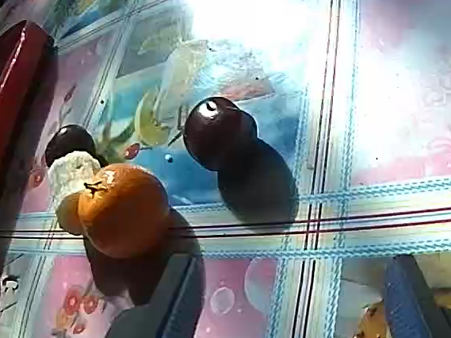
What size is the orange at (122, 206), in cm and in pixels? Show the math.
Actual size ~ 3.4 cm
Edge pixels: (108, 165), (139, 254)
Apparent size = sqrt((139 - 108)**2 + (254 - 165)**2) = 94 px
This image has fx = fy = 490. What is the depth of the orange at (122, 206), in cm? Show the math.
Depth = focal length * actual size / apparent size = 490 * 3.4 / 94 = 17.7 cm
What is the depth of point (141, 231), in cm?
16.7
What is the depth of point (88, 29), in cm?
31.3
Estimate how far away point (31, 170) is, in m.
0.258
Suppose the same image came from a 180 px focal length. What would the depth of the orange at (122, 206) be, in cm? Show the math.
Depth = focal length * actual size / apparent size = 180 * 3.4 / 94 = 6.5 cm
